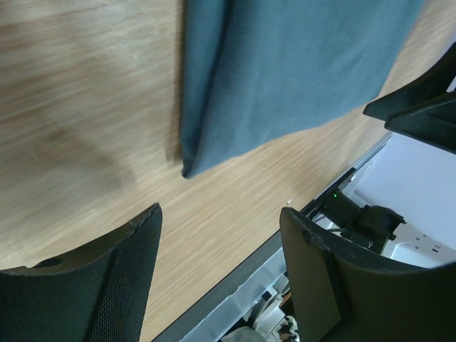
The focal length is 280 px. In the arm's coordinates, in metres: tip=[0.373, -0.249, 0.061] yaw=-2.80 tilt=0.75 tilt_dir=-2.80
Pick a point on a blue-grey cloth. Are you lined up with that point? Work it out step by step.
Blue-grey cloth: at (276, 68)
Where the gripper would land if it went straight down: (182, 170)
Error right in the picture ~ 0.058 m
Error up in the picture ~ 0.049 m
Picture right, in the arm's axes = (cos(yaw), sin(yaw)) = (cos(-2.80), sin(-2.80)) = (-0.942, -0.335)
Picture up, in the arm's axes = (-sin(yaw), cos(yaw)) = (0.335, -0.942)
Move = error right * picture right + error up * picture up = 0.058 * (-0.942, -0.335) + 0.049 * (0.335, -0.942) = (-0.038, -0.066) m
Goal = tip + move = (0.373, -0.249) + (-0.038, -0.066) = (0.335, -0.315) m
Distance to move = sqrt((-0.038)**2 + (-0.066)**2) = 0.076 m
Lined up (within 0.02 m)? 0.076 >= 0.02, so no
